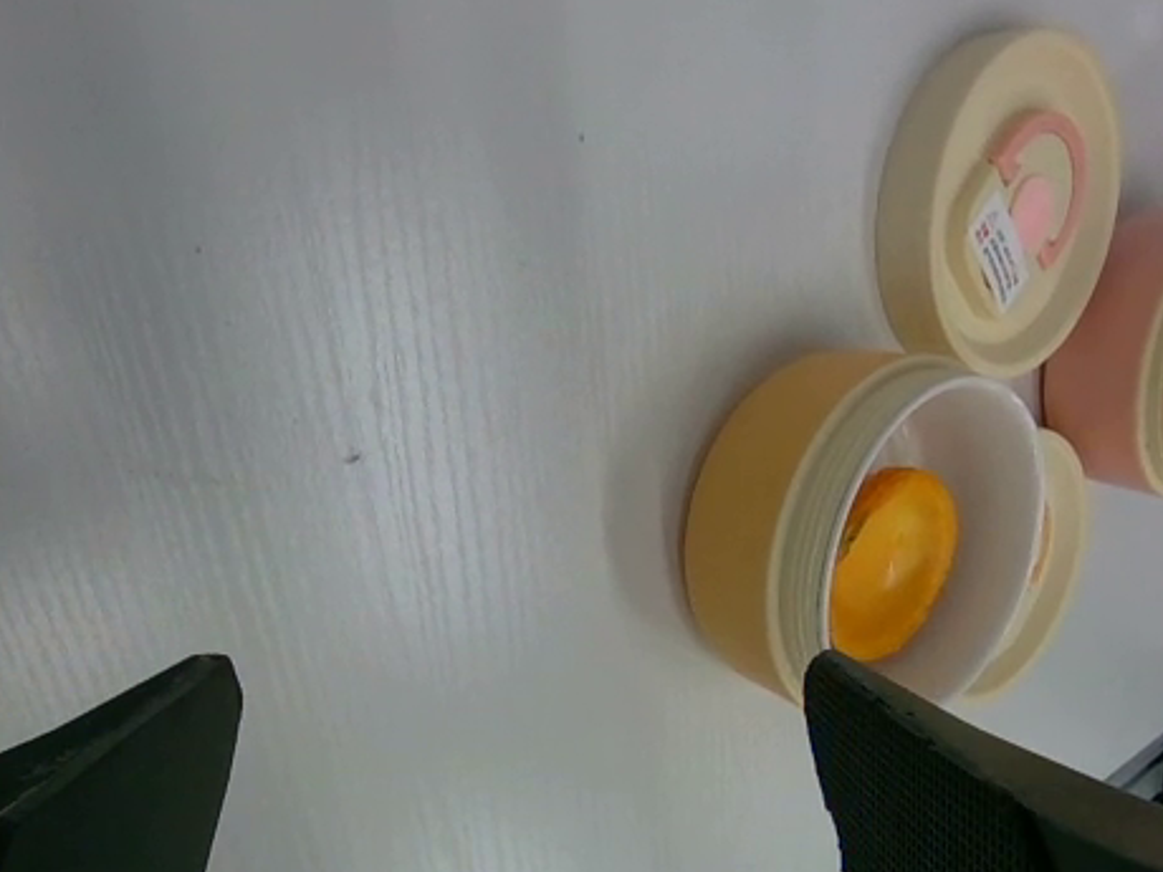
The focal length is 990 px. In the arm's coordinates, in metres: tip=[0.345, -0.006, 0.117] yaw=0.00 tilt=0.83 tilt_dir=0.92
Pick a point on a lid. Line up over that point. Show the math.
Lid: pixel (1053, 587)
Spot straight below the gripper: (279, 547)
Offset right in the image ≈ 0.336 m
Offset up in the image ≈ -0.064 m
Image right, in the arm's axes = (cos(yaw), sin(yaw)) = (cos(0.00), sin(0.00)) = (1.000, 0.000)
Image up, in the arm's axes = (-sin(yaw), cos(yaw)) = (0.000, 1.000)
Move = offset right × image right + offset up × image up = 0.336 × (1.000, 0.000) + (-0.064) × (0.000, 1.000) = (0.336, -0.064) m
Goal = tip + move = (0.345, -0.006) + (0.336, -0.064) = (0.681, -0.070) m
Distance to move = √(0.336² + (-0.064)²) = 0.342 m
Lined up before moving (within 0.02 m)? 0.342 ≥ 0.02, so no
